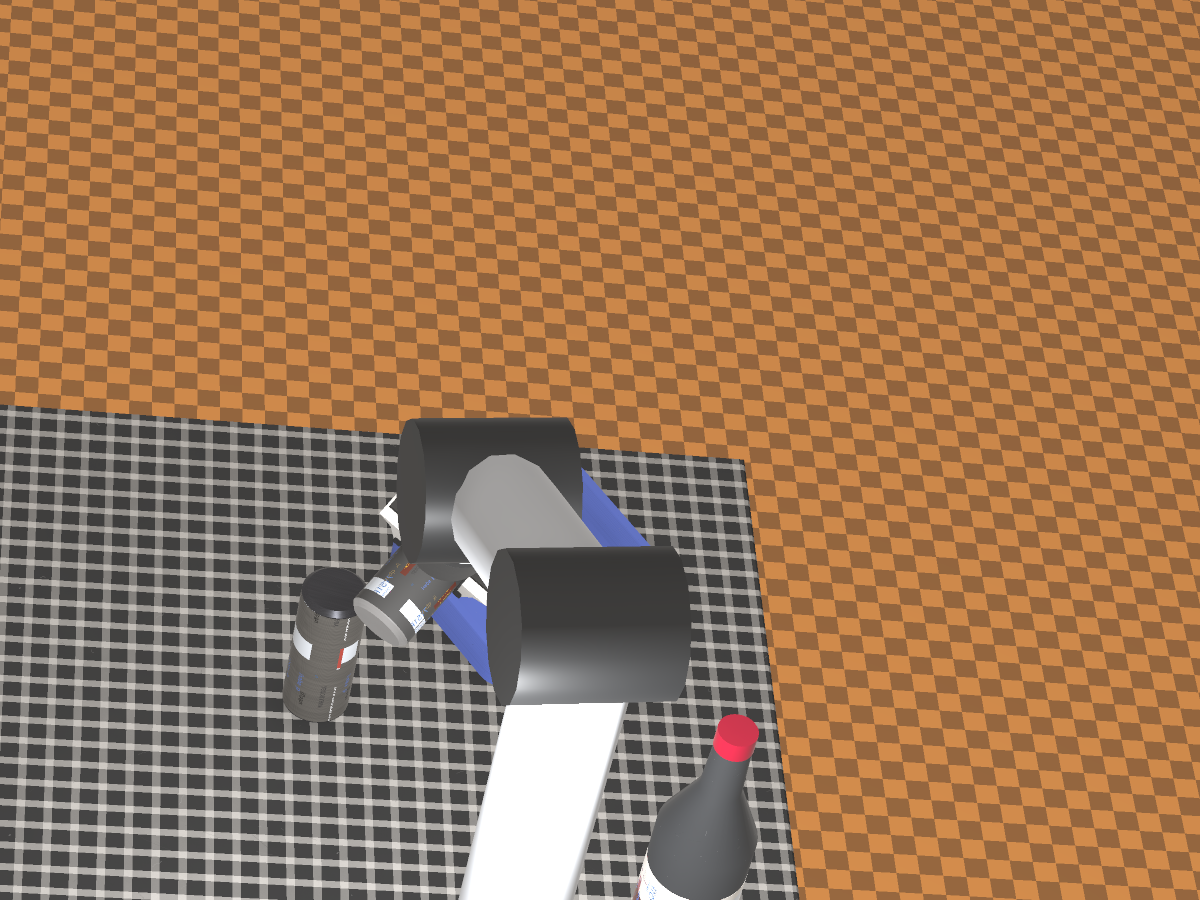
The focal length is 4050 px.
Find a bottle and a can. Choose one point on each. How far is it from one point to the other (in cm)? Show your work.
Bottle: at (706, 826), depth ≈ 292.3 cm
Can: at (324, 646), depth ≈ 314.0 cm
Offset across the image ≈ 31.4 cm
Depth offset = 314.0 − 292.3 = 21.7 cm
Straight-line distance = √(offset across the image² + depth offset²) = √(31.4² + 21.7²) = 38.2 cm
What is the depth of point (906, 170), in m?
5.231
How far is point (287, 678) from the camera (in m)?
3.195
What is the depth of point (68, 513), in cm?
331.8
